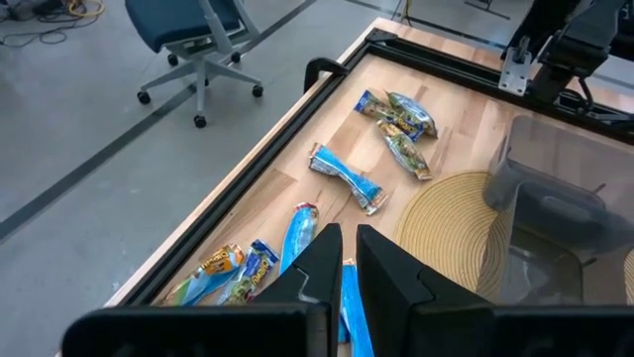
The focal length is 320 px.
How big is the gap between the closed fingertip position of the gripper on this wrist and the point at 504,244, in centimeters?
31.8

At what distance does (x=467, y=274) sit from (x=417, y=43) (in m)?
0.541

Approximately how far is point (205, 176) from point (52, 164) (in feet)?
2.379

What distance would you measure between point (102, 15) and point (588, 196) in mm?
2980

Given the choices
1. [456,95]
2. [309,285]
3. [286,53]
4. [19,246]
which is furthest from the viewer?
[286,53]

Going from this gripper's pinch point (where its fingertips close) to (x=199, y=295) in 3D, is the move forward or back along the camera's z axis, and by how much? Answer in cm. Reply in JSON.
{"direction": "forward", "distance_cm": 24.4}

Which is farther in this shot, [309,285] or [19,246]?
[19,246]

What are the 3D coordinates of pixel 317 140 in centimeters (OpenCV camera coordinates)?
(-0.4, -6.8, 53.2)

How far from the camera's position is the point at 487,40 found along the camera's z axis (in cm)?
260.9

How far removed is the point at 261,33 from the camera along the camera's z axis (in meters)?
2.335

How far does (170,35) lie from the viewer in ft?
4.457

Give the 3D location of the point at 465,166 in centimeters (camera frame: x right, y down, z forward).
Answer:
(23.8, -2.5, 52.4)

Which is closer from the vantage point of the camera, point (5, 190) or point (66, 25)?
point (5, 190)

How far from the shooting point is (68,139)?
62.52 inches

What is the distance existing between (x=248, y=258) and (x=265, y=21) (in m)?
2.472

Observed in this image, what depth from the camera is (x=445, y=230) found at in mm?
444

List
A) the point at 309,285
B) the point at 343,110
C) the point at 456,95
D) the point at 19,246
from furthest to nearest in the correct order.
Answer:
the point at 19,246, the point at 456,95, the point at 343,110, the point at 309,285

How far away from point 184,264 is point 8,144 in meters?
1.805

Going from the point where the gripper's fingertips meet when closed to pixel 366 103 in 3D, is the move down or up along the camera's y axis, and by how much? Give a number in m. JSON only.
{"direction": "up", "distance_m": 0.159}

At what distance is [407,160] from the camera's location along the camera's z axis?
49.8 centimetres

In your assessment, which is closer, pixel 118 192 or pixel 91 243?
pixel 91 243

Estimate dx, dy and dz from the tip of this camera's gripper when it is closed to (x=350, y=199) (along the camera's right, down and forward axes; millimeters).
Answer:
(34, 7, 354)

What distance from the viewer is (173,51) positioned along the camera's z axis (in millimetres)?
1548

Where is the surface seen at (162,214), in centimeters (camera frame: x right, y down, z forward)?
(-67.0, 14.2, 136.3)

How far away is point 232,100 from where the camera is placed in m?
1.853

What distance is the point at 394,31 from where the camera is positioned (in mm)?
779

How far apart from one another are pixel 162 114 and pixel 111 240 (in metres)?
0.760
